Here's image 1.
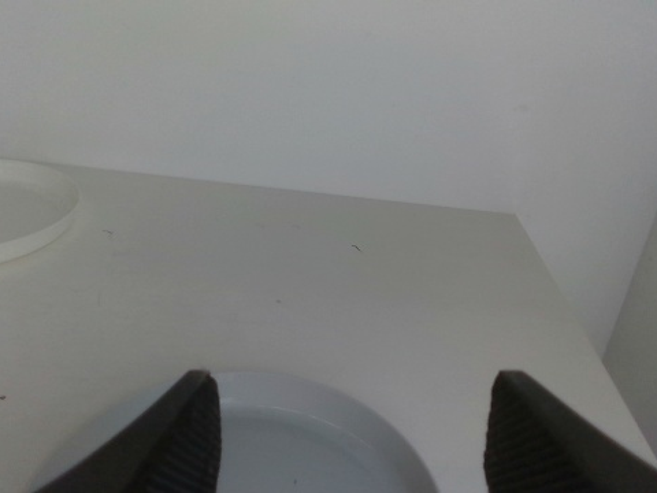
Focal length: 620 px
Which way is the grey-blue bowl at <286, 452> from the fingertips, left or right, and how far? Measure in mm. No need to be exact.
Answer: 28 mm left.
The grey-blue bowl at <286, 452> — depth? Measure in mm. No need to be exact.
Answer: 323 mm.
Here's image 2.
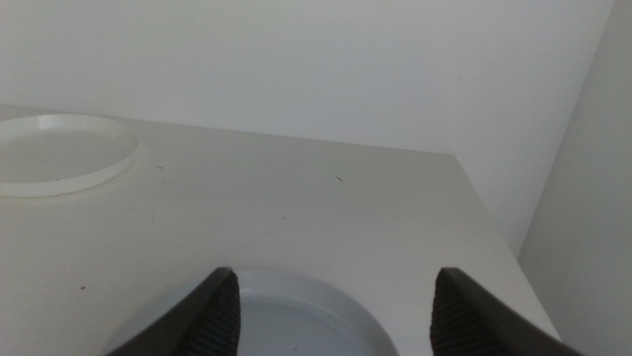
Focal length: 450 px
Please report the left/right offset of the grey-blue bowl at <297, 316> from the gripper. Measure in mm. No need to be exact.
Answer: 21 mm left.
